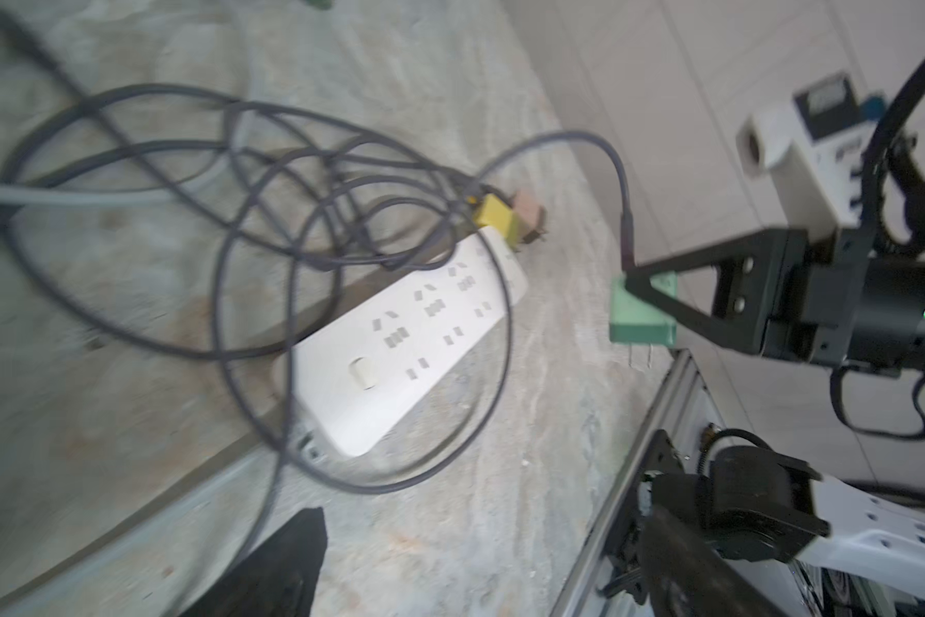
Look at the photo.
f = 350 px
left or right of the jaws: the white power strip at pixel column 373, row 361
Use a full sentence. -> With the gripper as reference, the white power strip at pixel column 373, row 361 sits to the left.
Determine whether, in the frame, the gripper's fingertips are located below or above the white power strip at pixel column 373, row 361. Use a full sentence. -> The gripper's fingertips appear below the white power strip at pixel column 373, row 361 in the frame.
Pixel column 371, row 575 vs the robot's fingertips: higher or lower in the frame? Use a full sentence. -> Pixel column 371, row 575 is lower in the frame.
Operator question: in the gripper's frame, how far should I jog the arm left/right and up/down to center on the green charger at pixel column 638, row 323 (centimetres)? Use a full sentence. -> The alignment correction needed for the green charger at pixel column 638, row 323 in the gripper's frame is 11 centimetres to the right and 2 centimetres down.
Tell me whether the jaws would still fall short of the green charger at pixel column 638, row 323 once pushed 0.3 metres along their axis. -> No.
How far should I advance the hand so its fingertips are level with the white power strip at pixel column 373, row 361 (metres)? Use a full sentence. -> Depth-wise, along the approach, the white power strip at pixel column 373, row 361 lies in front of the fingers by 0.12 metres.
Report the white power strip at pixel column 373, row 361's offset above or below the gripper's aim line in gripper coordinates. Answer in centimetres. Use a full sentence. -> The TCP, moving up or down in the gripper frame to center on the white power strip at pixel column 373, row 361, needs to go 3 centimetres down.
